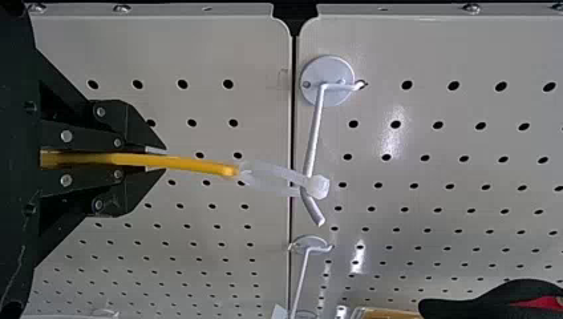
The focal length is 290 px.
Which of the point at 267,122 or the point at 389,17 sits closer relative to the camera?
the point at 389,17

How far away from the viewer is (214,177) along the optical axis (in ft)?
0.763

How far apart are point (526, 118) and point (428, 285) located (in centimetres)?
22.5

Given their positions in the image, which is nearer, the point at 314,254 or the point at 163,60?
the point at 163,60

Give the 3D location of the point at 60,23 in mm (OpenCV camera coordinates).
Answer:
(-126, -77, 161)

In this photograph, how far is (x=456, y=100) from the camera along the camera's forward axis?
0.184 m

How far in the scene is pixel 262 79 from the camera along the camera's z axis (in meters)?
0.179

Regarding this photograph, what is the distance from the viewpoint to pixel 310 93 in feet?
0.590

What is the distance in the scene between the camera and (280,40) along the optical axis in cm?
16.4

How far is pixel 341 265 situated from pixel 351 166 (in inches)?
5.56

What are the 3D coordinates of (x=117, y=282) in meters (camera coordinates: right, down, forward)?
(-0.202, 0.152, 0.350)

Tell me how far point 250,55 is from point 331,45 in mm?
47

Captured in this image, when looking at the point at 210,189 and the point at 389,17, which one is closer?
the point at 389,17

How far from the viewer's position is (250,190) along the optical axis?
0.241 metres

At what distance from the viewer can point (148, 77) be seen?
0.590ft

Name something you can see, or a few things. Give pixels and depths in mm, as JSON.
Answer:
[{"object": "metal hook", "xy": [312, 140], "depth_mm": 139}]

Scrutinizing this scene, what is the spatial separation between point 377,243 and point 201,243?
0.177 m

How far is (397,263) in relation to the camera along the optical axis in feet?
1.001
